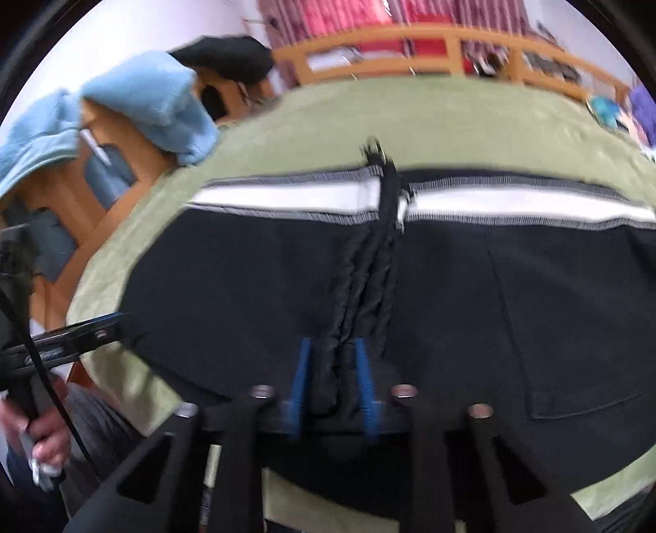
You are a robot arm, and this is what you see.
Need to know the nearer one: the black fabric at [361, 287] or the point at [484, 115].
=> Checking the black fabric at [361, 287] against the point at [484, 115], the one with less depth is the black fabric at [361, 287].
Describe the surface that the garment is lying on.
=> The garment is lying on a light green, cloth-covered surface edged by a wooden railing.
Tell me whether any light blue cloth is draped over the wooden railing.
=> Yes, on the left.
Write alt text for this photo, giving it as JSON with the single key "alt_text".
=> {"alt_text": "A black garment with a white stripe and a zipper spread on a green surface with a wooden railing, seen past a black gripper"}
